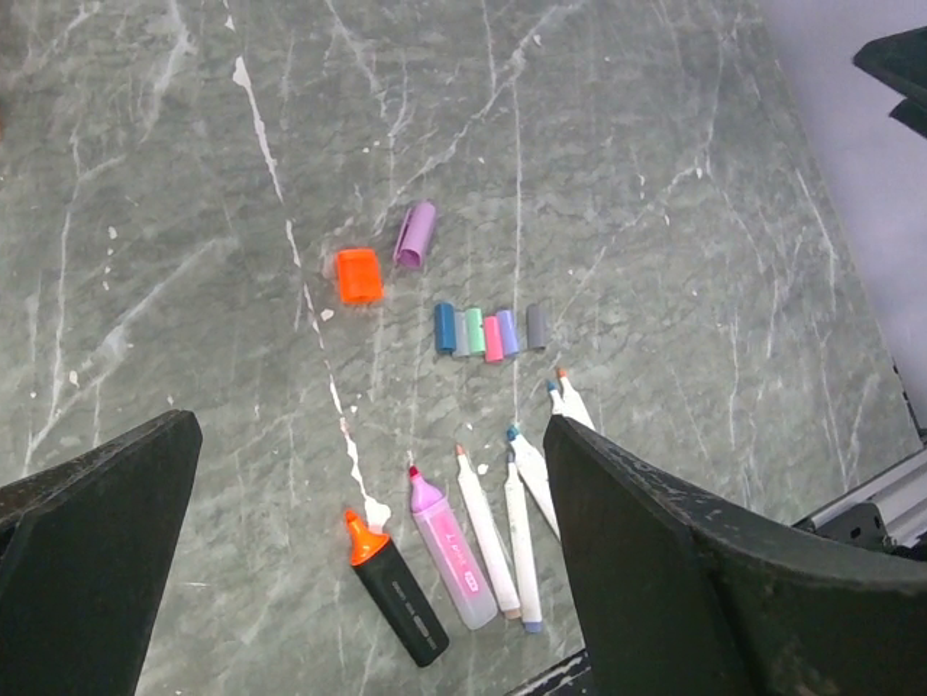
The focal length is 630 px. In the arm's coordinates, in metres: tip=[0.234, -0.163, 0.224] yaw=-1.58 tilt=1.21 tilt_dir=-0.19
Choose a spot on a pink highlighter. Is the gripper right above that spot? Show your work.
Pink highlighter: at (430, 503)
Going straight down, the gripper lands at: (218, 484)
Error right in the image ≈ 0.123 m
Error up in the image ≈ -0.007 m
Image right, in the arm's axes = (cos(yaw), sin(yaw)) = (cos(-1.58), sin(-1.58)) = (-0.009, -1.000)
Image up, in the arm's axes = (-sin(yaw), cos(yaw)) = (1.000, -0.009)
Move = error right · image right + error up · image up = 0.123 · (-0.009, -1.000) + (-0.007) · (1.000, -0.009) = (-0.008, -0.123) m
Target = tip + move = (0.234, -0.163) + (-0.008, -0.123) = (0.226, -0.286) m
Distance to move = √((-0.008)² + (-0.123)²) = 0.123 m
Lined up (within 0.02 m)? 0.123 ≥ 0.02, so no
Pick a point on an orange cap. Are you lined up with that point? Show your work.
Orange cap: at (361, 289)
Going straight down, the gripper lands at: (218, 484)
Error right in the image ≈ 0.074 m
Error up in the image ≈ 0.121 m
Image right, in the arm's axes = (cos(yaw), sin(yaw)) = (cos(-1.58), sin(-1.58)) = (-0.009, -1.000)
Image up, in the arm's axes = (-sin(yaw), cos(yaw)) = (1.000, -0.009)
Move = error right · image right + error up · image up = 0.074 · (-0.009, -1.000) + 0.121 · (1.000, -0.009) = (0.120, -0.075) m
Target = tip + move = (0.234, -0.163) + (0.120, -0.075) = (0.354, -0.238) m
Distance to move = √(0.120² + (-0.075)²) = 0.142 m
Lined up (within 0.02 m)? 0.142 ≥ 0.02, so no
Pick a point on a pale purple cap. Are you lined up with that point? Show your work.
Pale purple cap: at (422, 216)
Going straight down, the gripper lands at: (218, 484)
Error right in the image ≈ 0.110 m
Error up in the image ≈ 0.174 m
Image right, in the arm's axes = (cos(yaw), sin(yaw)) = (cos(-1.58), sin(-1.58)) = (-0.009, -1.000)
Image up, in the arm's axes = (-sin(yaw), cos(yaw)) = (1.000, -0.009)
Move = error right · image right + error up · image up = 0.110 · (-0.009, -1.000) + 0.174 · (1.000, -0.009) = (0.173, -0.112) m
Target = tip + move = (0.234, -0.163) + (0.173, -0.112) = (0.407, -0.275) m
Distance to move = √(0.173² + (-0.112)²) = 0.206 m
Lined up (within 0.02 m)? 0.206 ≥ 0.02, so no
